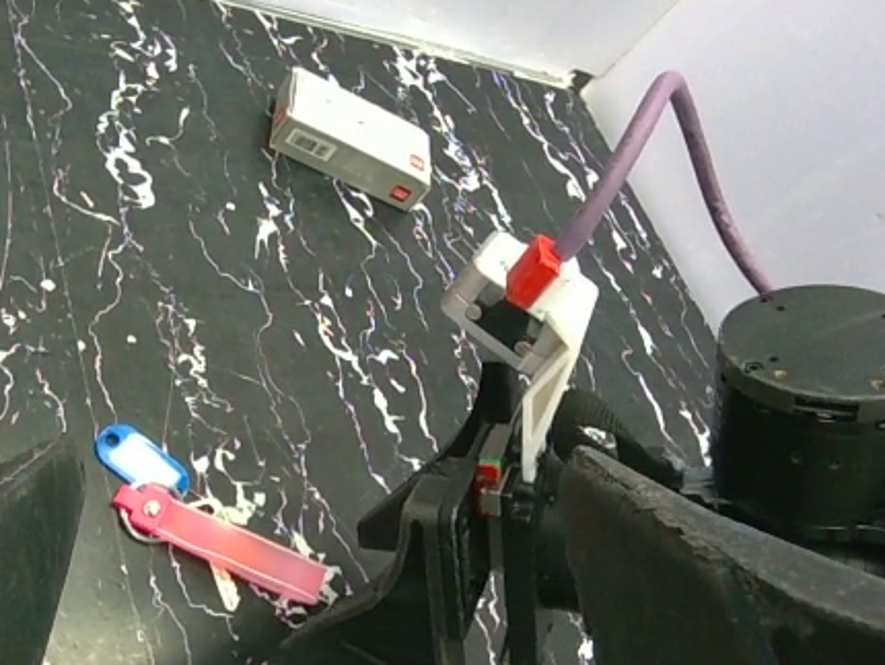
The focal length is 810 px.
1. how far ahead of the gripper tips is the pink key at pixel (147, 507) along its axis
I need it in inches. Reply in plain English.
4.0 inches ahead.
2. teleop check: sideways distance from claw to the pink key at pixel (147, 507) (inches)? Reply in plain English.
From here, 3.2 inches to the left.
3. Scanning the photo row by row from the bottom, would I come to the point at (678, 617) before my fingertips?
Yes.
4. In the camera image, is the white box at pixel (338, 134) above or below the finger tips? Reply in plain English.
In the camera image, the white box at pixel (338, 134) is above the finger tips.
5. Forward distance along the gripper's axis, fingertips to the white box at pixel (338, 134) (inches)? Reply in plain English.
Looks like 14.8 inches.
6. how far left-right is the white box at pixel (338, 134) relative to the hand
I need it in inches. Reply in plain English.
0.3 inches to the right, approximately.
